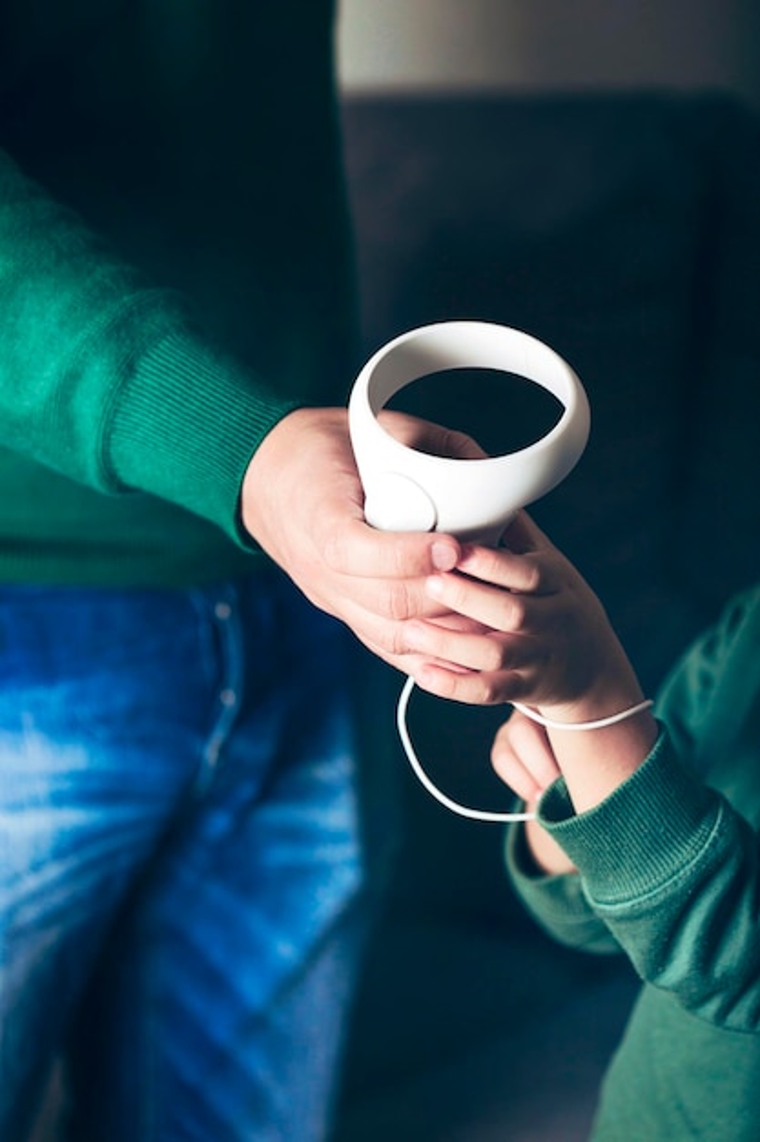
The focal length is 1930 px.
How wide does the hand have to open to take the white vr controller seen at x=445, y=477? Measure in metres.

Roughly 0.092 m

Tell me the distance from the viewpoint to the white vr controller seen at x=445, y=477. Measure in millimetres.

Roughly 722 mm

